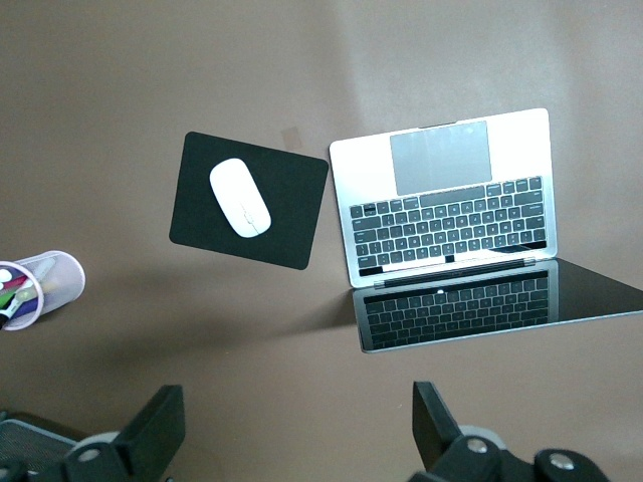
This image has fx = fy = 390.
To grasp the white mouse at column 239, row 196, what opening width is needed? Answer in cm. approximately 5.7 cm
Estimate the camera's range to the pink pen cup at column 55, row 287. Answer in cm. approximately 52.7 cm
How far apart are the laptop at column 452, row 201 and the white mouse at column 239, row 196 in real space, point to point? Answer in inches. approximately 11.7 in
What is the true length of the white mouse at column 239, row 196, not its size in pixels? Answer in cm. approximately 11.2 cm
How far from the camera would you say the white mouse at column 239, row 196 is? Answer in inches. approximately 21.0 in
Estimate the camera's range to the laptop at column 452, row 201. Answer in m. approximately 0.547 m
